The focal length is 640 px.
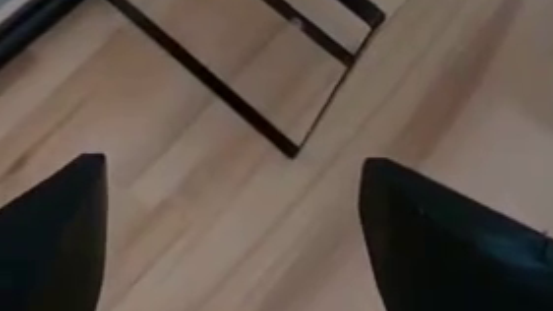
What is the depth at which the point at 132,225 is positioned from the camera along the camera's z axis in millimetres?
428

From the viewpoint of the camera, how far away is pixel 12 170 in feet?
1.39

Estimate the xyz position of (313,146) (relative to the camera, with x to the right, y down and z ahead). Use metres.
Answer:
(0.026, -0.007, 0.475)

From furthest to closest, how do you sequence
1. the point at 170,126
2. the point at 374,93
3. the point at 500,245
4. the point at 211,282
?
the point at 374,93
the point at 170,126
the point at 211,282
the point at 500,245

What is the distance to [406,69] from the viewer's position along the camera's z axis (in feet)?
1.68

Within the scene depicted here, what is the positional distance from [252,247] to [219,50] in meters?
0.15

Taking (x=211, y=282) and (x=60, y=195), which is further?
(x=211, y=282)

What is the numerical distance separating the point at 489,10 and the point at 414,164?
0.532ft

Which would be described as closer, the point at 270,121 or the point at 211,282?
the point at 211,282

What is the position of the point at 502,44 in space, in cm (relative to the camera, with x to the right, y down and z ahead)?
(18.2, -9.2, 53.9)

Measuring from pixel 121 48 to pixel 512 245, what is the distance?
0.43 m

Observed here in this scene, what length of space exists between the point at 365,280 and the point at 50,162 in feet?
0.75

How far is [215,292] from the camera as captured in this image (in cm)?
42.4

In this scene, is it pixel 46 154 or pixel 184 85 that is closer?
pixel 46 154

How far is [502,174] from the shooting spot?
49.6 cm

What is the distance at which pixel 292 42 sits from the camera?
502mm

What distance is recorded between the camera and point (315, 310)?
0.43 m

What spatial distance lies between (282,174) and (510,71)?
21.0 cm

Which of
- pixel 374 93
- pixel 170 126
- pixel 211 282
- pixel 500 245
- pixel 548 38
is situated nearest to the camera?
pixel 500 245

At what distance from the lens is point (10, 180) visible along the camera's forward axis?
16.57 inches

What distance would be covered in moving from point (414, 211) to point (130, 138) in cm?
37.7

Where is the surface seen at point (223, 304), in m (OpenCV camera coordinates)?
(-0.036, 0.095, 0.423)

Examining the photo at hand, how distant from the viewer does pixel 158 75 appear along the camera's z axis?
0.47 metres
